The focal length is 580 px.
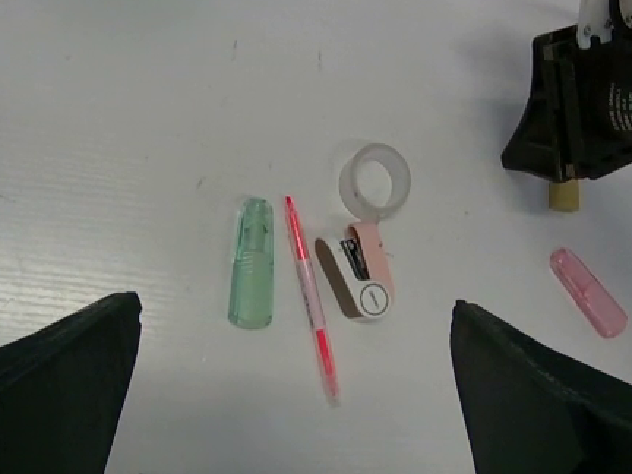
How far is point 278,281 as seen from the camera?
386 millimetres

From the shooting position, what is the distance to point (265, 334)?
1.237 feet

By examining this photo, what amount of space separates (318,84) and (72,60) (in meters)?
0.17

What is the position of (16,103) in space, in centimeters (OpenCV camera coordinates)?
(-18.3, -8.2, 35.0)

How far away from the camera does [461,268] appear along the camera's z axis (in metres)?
0.44

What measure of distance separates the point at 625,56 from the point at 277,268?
0.828 ft

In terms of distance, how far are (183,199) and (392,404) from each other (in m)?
0.20

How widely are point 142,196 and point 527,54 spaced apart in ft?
1.15

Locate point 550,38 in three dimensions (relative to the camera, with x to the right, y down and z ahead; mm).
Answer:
(150, -127, 368)

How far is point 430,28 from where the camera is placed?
47.1 centimetres

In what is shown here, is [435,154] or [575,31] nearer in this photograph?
[575,31]

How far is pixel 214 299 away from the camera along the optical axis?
36.9 cm

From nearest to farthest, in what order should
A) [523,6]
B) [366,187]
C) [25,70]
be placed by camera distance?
[25,70] → [366,187] → [523,6]

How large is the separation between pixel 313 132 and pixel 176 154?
100 mm

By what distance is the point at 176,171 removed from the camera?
1.234 feet

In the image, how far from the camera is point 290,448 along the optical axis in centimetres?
36.8

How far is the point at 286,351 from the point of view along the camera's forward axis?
37.9 centimetres

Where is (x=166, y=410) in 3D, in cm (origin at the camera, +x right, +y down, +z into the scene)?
(-9.1, 10.5, 34.7)

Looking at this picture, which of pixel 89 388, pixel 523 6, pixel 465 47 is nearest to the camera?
pixel 89 388

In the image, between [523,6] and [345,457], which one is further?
[523,6]

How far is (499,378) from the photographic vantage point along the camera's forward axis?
0.354ft

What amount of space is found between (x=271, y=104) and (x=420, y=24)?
0.15 meters

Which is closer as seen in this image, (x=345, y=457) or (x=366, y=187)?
(x=345, y=457)
